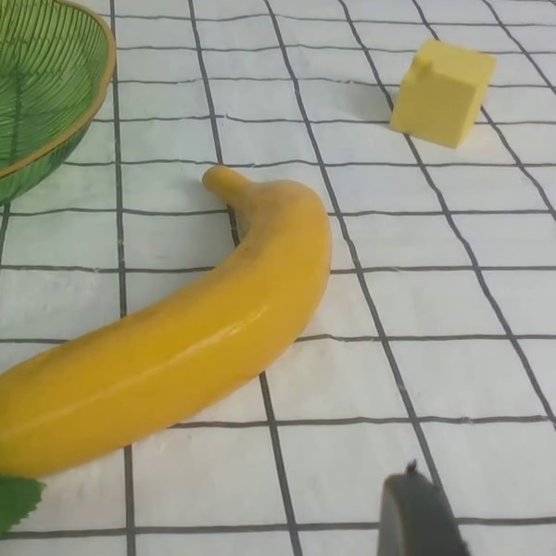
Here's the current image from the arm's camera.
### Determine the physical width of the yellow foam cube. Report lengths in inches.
1.5

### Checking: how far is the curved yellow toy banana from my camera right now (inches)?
9.7

